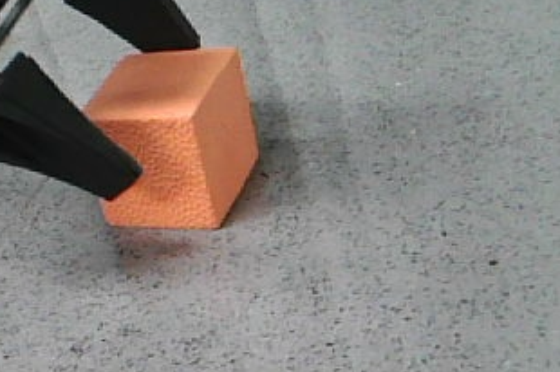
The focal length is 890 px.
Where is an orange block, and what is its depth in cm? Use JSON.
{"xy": [174, 107], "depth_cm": 37.6}
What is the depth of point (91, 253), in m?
0.41
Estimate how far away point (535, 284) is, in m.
0.33
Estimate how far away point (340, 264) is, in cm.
36.4
